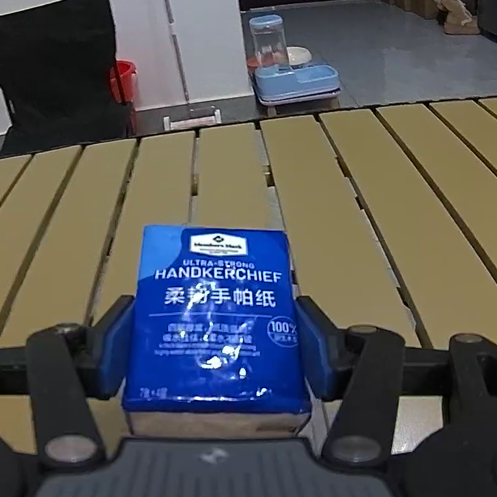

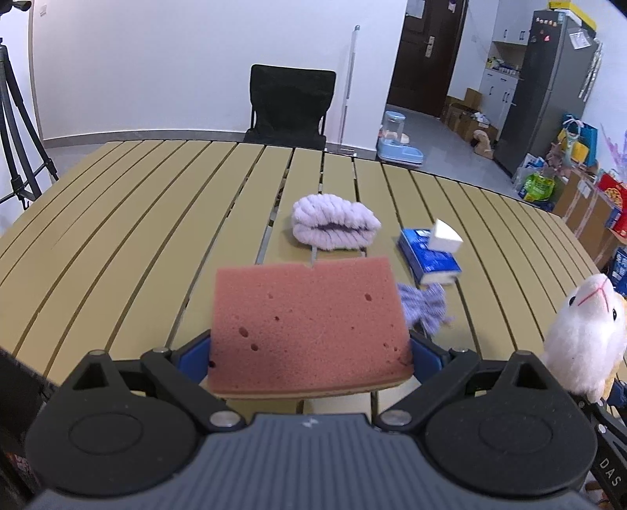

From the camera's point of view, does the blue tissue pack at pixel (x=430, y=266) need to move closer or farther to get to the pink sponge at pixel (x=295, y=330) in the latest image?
Closer
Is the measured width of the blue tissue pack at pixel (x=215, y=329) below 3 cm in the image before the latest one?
No
